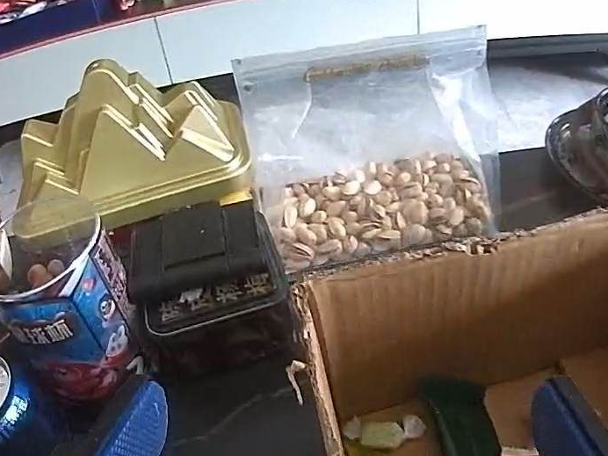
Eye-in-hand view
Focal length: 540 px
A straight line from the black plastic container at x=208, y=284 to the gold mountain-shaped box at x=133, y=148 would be 123 mm long.
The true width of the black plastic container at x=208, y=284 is 107 mm.
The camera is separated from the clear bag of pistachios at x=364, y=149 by 445 mm.
